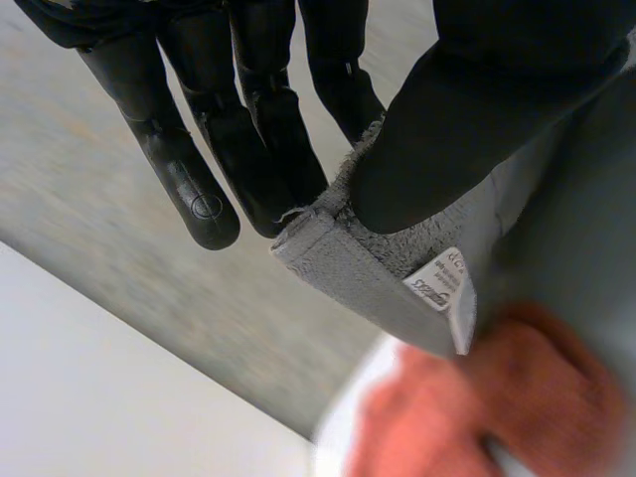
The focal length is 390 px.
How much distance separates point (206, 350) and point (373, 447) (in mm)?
420

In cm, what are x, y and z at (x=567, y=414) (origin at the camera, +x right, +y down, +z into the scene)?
(14.7, 10.2, 22.8)

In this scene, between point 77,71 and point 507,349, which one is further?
point 77,71

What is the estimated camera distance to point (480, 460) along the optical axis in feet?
0.77

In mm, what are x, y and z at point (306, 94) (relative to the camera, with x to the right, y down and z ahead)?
(-19, -227, 602)

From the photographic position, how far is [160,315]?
0.64 m

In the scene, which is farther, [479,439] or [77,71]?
[77,71]

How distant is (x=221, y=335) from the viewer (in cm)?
64.6

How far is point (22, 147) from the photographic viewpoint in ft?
1.99

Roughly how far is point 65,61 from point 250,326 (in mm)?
502

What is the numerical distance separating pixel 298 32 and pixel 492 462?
0.59 m

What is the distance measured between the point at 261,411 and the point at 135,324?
25.6 centimetres

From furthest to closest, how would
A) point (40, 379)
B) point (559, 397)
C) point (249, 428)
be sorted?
point (249, 428)
point (40, 379)
point (559, 397)

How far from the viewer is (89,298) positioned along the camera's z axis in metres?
0.64

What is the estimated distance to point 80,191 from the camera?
2.017 ft

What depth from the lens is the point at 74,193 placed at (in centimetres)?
61.5

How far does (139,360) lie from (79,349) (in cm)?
8.3

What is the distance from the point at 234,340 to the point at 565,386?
50.9cm

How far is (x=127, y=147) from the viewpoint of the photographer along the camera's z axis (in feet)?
1.99

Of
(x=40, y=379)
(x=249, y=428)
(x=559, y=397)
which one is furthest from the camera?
(x=249, y=428)

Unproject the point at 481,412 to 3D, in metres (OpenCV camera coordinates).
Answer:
(0.102, 0.107, 0.243)

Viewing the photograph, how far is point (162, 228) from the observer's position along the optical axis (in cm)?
62.4

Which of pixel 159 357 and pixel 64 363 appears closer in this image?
pixel 64 363
